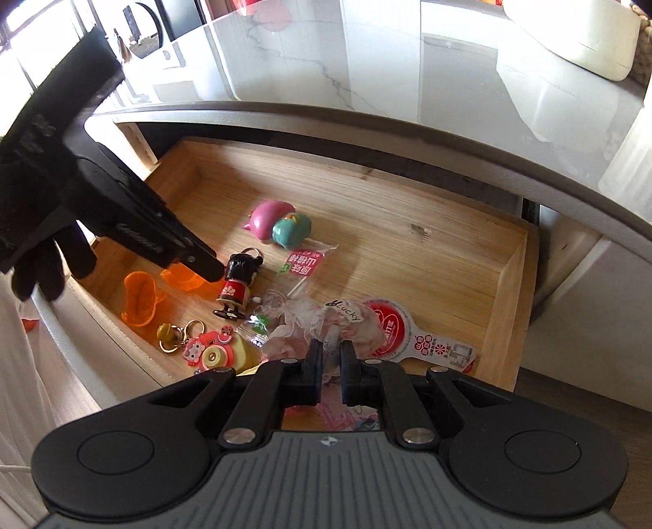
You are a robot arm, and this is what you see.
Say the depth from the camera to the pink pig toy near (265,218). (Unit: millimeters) 303 millimeters
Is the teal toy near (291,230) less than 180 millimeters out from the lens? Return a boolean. false
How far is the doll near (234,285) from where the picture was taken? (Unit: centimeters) 27.6 centimeters
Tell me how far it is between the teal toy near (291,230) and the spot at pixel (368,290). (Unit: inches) 3.8 inches
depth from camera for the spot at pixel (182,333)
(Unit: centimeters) 27.9 centimeters
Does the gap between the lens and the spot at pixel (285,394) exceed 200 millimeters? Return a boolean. false
